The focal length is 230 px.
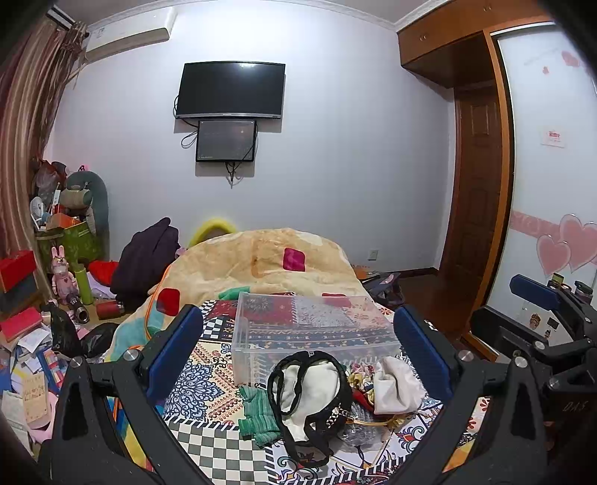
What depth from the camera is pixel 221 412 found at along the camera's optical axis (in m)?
0.221

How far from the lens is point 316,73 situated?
4.589 feet

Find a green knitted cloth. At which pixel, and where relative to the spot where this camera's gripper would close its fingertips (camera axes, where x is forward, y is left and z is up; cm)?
(258, 410), offset (8.5, 4.9, -16.7)

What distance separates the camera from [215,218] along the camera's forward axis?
1.550 meters

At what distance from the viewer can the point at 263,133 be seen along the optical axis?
1457 millimetres

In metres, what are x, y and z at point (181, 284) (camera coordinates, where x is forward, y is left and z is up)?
(0.668, 0.385, -0.141)

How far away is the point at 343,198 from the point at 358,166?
282mm

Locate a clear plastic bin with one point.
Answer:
[313, 332]

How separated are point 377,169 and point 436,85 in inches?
50.10

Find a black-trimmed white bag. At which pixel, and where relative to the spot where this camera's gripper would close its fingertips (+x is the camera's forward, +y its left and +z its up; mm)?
(317, 388), offset (88, -21, -131)

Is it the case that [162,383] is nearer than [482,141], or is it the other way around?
[162,383]

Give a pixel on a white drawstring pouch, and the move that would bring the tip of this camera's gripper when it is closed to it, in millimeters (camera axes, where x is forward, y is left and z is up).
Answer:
[396, 384], offset (110, -128, -156)

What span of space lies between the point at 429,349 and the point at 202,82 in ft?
5.611

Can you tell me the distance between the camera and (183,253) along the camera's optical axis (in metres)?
0.865

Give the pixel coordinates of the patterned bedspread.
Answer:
[209, 440]

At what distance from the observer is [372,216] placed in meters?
1.842

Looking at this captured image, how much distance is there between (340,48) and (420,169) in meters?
1.287

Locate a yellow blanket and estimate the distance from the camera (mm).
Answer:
(261, 261), 804 mm

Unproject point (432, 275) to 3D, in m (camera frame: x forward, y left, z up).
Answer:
(2.189, -1.457, -0.380)

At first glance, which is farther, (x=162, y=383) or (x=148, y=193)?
(x=148, y=193)

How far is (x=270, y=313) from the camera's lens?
428mm

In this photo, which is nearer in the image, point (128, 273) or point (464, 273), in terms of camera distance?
point (128, 273)

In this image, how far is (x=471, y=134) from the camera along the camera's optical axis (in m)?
1.545
